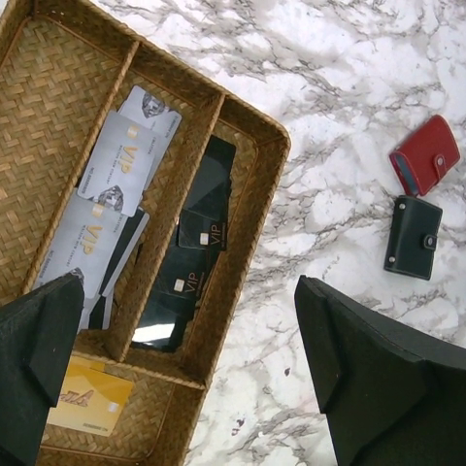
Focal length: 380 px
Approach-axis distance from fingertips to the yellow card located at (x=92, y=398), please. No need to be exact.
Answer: about 3 centimetres
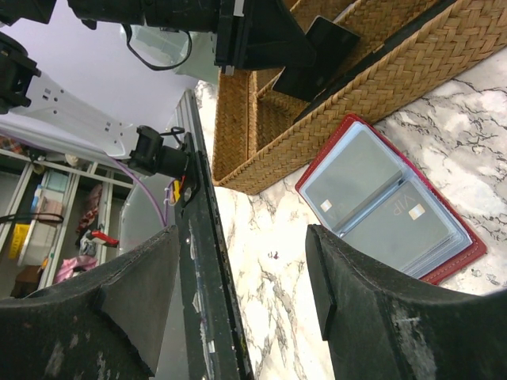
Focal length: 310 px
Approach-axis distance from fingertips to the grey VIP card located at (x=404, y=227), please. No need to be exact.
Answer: about 5 centimetres
